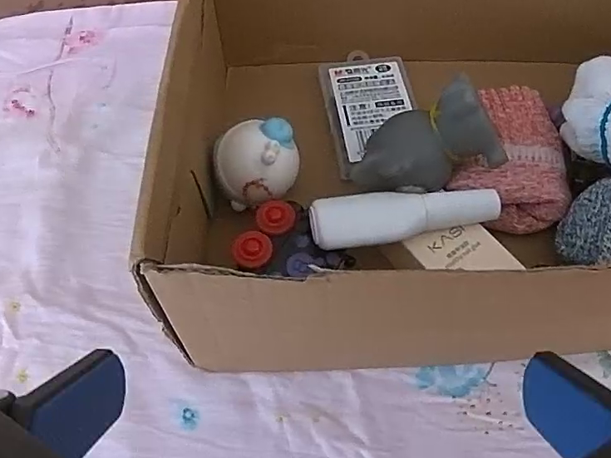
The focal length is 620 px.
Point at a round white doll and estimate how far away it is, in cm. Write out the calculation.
Pixel: (258, 160)
Endpoints: (214, 174), (298, 148)
Size in pixels = √((298 - 214)² + (174 - 148)²) = 88 px
Physical size ≈ 4.6 cm
Distance from the camera = focal length × physical size / size in pixels = 620 × 4.6 / 88 = 32.4 cm
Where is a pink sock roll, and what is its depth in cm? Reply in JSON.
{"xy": [519, 160], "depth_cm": 32.0}
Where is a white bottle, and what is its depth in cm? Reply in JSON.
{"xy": [403, 218], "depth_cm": 29.2}
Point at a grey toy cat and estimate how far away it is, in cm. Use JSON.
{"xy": [416, 147], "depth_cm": 30.2}
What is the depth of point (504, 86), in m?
0.398
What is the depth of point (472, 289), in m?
0.209
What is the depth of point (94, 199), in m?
0.351
